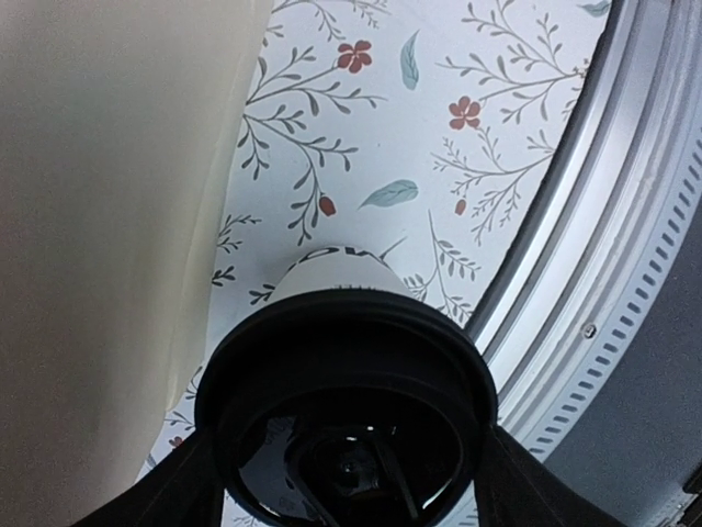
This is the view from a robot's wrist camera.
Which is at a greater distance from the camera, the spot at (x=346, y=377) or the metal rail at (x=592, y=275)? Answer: The metal rail at (x=592, y=275).
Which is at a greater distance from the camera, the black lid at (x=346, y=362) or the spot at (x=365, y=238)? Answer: The spot at (x=365, y=238).
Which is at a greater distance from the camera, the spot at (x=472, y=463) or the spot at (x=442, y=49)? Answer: The spot at (x=442, y=49).
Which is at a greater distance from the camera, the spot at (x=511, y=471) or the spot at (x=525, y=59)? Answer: The spot at (x=525, y=59).
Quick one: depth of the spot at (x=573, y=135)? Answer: About 180mm from the camera.
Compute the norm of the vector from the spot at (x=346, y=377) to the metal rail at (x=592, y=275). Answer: approx 203mm
